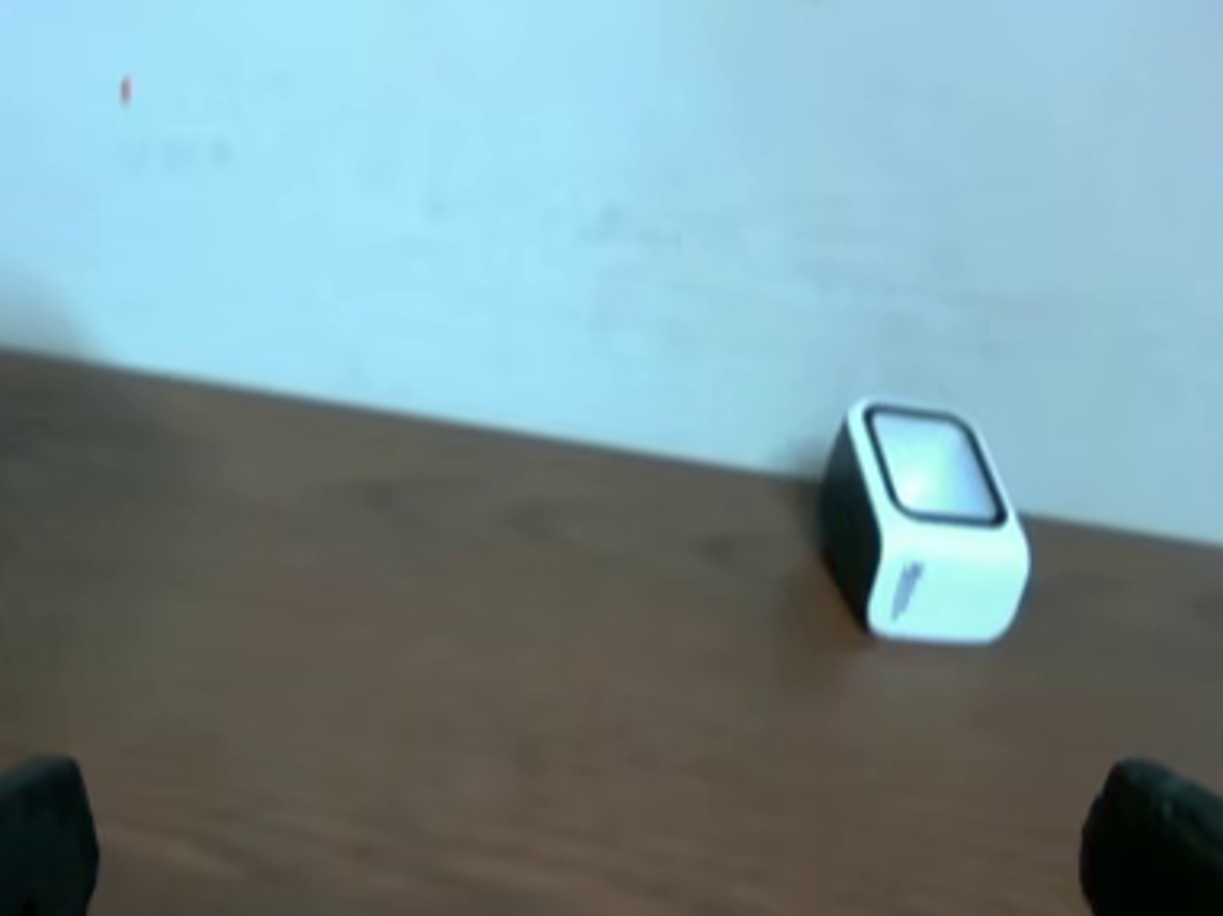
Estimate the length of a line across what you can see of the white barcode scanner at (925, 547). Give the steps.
True size ≈ 13.2 cm
Edges: (925, 411), (925, 638)
Apparent size = 638 - 411 = 227 px
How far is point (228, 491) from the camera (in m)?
0.560
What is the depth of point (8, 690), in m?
0.412
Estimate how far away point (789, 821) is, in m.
0.435
